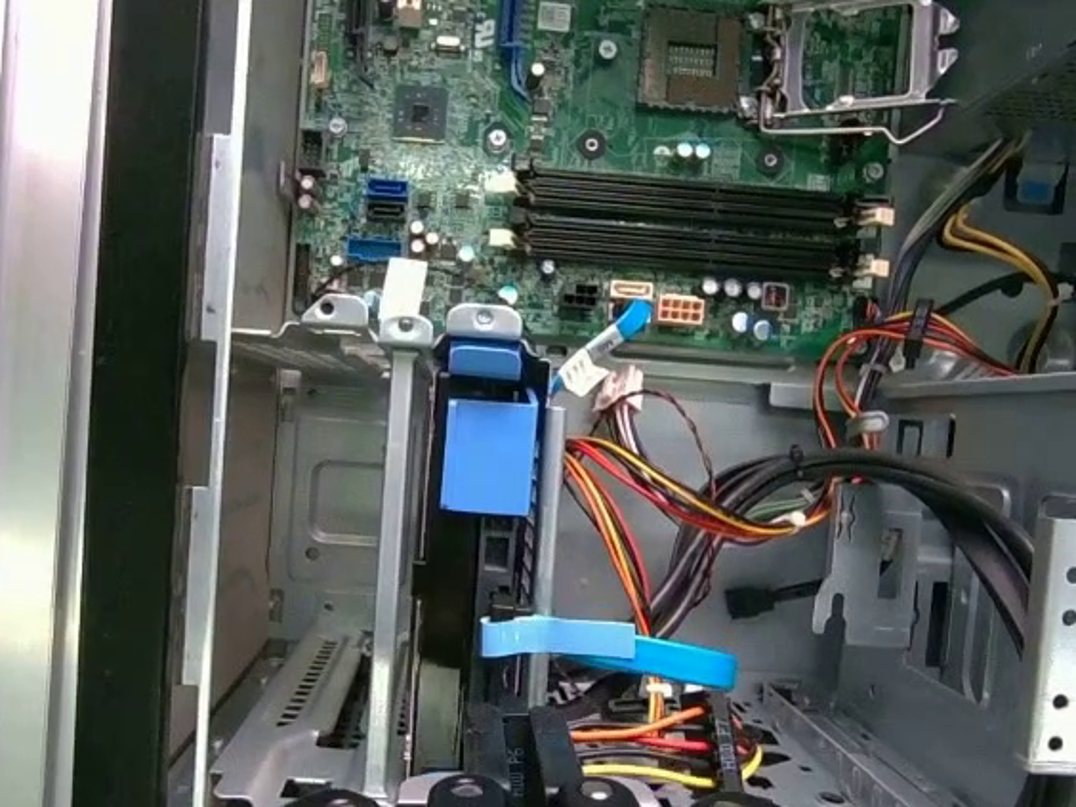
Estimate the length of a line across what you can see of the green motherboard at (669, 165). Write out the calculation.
Actual span ≈ 24.5 cm
Opposite edges: (299, 151), (884, 174)
Span in pixels = √((884 - 299)² + (174 - 151)²) = 585 px
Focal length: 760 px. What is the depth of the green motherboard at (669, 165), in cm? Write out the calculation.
Depth = focal length · actual span / span in pixels = 760 · 24.5 / 585 = 31.8 cm
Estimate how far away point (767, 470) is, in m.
0.284
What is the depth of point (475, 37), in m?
0.312
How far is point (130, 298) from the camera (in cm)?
15.8
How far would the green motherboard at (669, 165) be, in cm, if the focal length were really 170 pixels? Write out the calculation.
Depth = focal length · actual span / span in pixels = 170 · 24.5 / 585 = 7.1 cm
